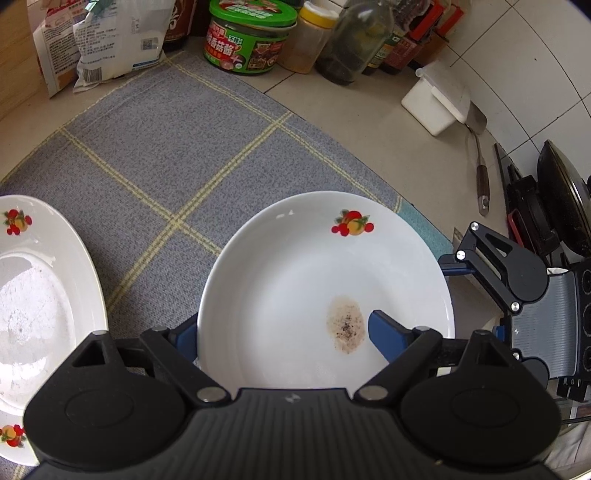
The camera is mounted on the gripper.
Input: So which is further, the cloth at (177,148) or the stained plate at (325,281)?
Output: the cloth
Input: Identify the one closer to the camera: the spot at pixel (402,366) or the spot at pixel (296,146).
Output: the spot at pixel (402,366)
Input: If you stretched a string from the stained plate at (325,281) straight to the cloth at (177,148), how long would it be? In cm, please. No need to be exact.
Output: ~16cm
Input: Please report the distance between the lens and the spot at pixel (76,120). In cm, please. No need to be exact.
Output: ~18cm
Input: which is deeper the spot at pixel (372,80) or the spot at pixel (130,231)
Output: the spot at pixel (372,80)
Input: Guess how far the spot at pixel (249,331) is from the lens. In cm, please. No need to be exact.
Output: ~15cm
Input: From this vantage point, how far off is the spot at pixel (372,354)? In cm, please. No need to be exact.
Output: ~17cm
